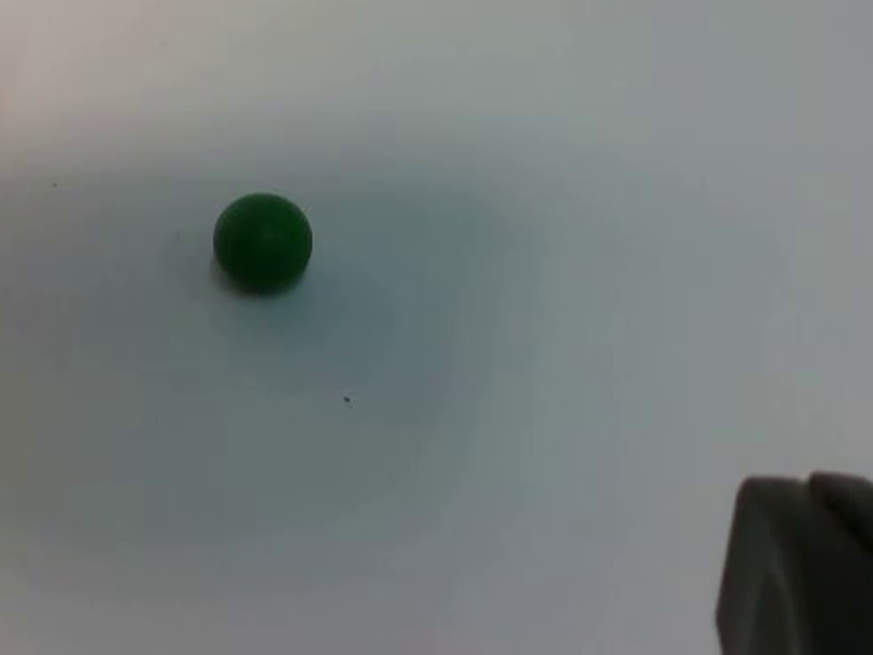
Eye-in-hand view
Operator: If the green ball were knocked straight sideways toward the farther of the photo's left and right edges, which edge would it head for, right or left?
(1) right
(2) left
Robot: (1) right
Operator: Suppose a robot must pull the green ball, not push it, so it ends up further off-centre in the image. Which side of the green ball should the gripper hold, left or right?
(1) left
(2) right
Robot: (1) left
